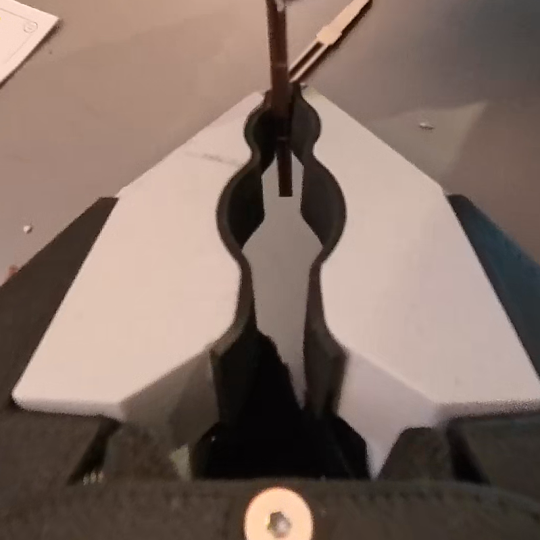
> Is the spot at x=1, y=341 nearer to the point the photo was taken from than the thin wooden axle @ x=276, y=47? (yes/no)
Yes.
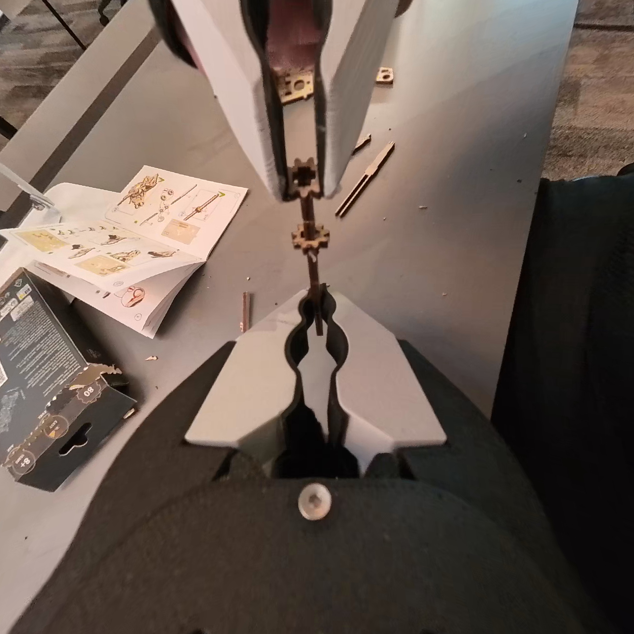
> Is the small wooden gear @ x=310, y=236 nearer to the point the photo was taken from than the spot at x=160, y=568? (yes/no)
No.
